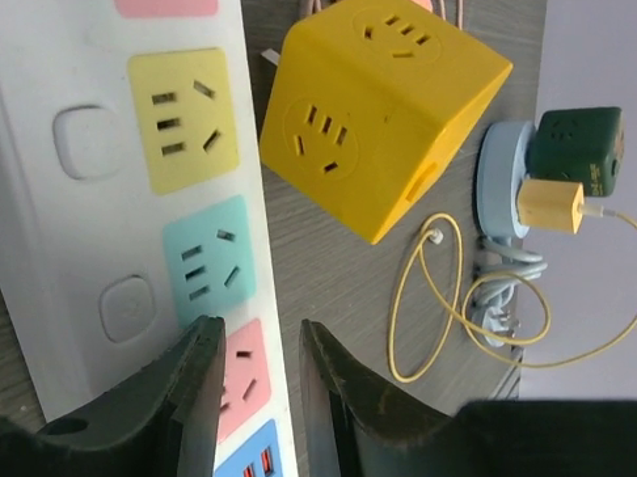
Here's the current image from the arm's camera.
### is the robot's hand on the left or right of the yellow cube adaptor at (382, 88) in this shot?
Left.

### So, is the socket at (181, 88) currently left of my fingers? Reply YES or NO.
YES.

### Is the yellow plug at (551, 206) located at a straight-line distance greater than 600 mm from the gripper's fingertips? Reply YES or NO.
NO.

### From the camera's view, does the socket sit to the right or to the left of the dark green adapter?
Left.

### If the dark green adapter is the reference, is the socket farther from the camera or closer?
Closer.

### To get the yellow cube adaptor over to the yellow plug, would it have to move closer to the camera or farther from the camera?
Farther.

